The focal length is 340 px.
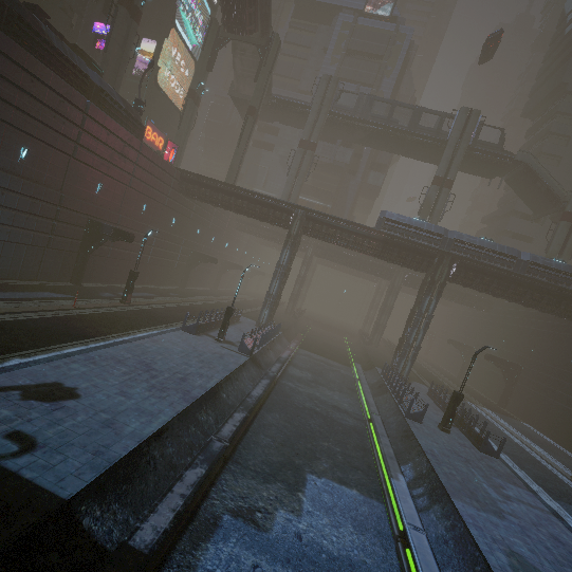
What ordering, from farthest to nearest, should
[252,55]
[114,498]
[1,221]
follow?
[252,55] > [1,221] > [114,498]

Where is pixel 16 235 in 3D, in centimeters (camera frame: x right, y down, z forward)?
(-1566, -291, 1886)

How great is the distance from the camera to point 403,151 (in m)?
46.7

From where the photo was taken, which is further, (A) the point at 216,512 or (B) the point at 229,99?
(B) the point at 229,99

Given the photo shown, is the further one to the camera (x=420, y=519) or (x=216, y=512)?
(x=420, y=519)

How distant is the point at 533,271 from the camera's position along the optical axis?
2896 cm

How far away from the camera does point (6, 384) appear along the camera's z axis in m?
9.25

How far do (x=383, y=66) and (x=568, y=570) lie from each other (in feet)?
205

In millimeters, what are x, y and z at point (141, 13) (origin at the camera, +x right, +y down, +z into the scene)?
(-12030, -22369, 28408)

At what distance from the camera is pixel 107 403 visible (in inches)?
401

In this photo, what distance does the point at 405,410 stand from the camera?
2127 centimetres

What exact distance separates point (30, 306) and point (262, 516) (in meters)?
15.2

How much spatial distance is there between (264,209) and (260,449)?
78.7 ft

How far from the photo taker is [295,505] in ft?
34.0

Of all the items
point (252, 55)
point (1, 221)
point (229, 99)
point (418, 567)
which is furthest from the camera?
point (229, 99)

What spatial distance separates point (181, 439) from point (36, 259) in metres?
17.4

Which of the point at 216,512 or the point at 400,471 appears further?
the point at 400,471

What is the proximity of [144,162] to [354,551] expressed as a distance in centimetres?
2908

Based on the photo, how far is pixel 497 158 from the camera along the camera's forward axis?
1657 inches

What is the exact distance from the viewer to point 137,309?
76.6 feet

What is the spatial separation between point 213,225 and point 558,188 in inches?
1625

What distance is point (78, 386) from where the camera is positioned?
34.6ft

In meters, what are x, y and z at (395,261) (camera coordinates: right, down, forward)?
(9.89, -2.12, 31.65)
